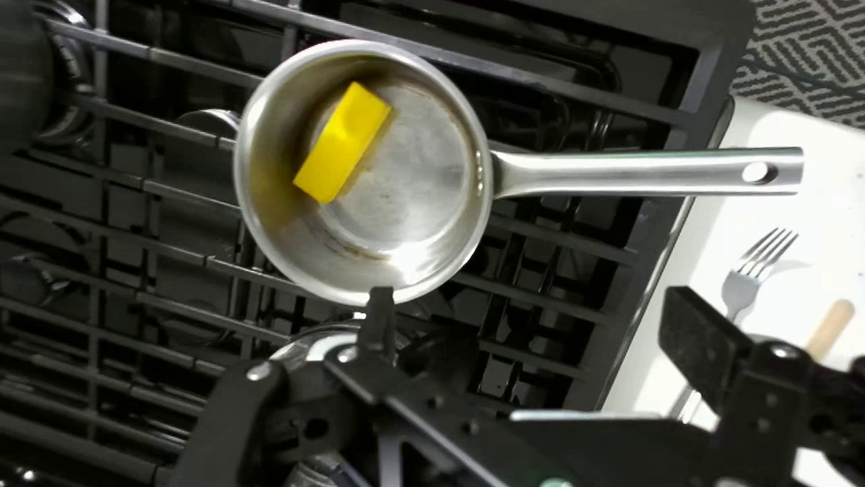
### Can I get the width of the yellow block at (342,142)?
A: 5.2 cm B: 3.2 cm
B

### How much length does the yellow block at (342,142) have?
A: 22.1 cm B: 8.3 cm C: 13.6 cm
B

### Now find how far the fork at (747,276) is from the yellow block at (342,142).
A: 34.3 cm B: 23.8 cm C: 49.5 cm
A

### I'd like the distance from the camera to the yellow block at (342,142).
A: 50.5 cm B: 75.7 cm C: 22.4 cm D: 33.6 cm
D

